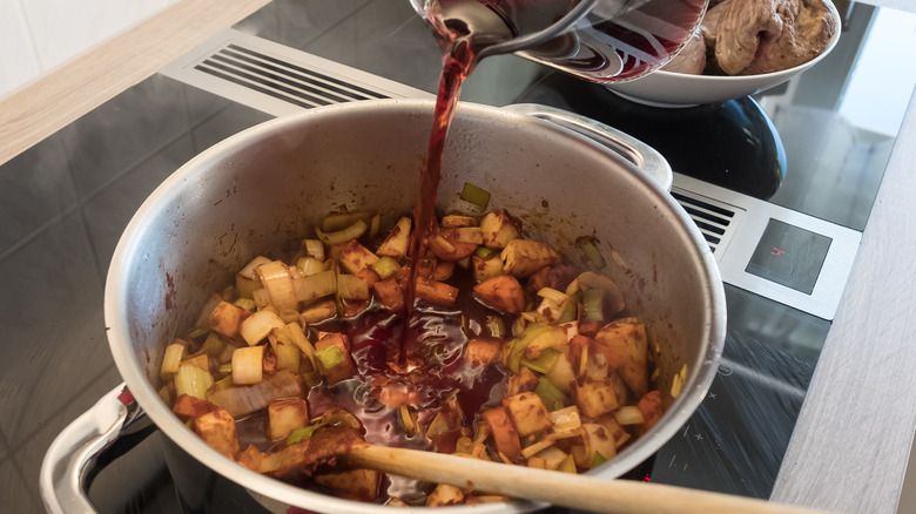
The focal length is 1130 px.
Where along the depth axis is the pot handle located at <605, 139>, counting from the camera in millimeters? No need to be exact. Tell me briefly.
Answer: It's roughly 572 mm from the lens.
